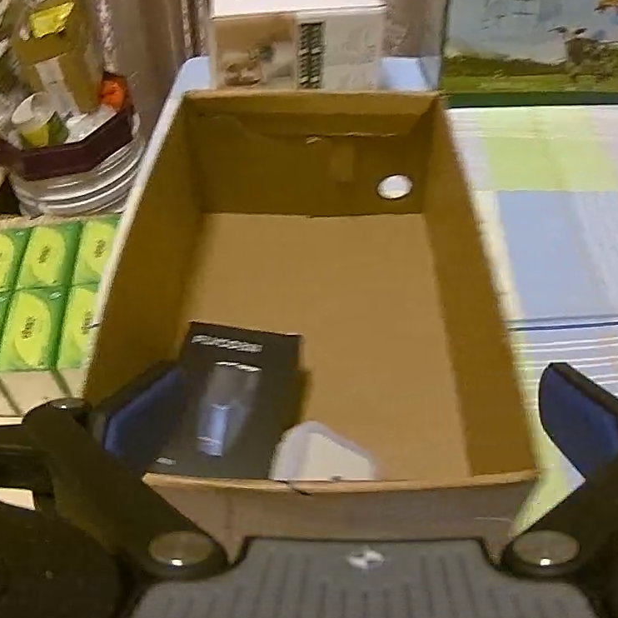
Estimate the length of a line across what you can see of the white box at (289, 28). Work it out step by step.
Actual size ≈ 18.2 cm
Endpoints: (208, 28), (384, 28)
Size in the image = 384 − 208 = 176 px
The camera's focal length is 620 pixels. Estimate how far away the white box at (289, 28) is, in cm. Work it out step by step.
Depth = focal length × actual size / size in the image = 620 × 18.2 / 176 = 64.1 cm
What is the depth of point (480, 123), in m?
0.70
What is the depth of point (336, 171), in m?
0.53
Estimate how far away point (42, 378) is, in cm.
62.9
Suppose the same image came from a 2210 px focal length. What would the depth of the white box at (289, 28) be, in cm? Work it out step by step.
Depth = focal length × actual size / size in the image = 2210 × 18.2 / 176 = 228.5 cm
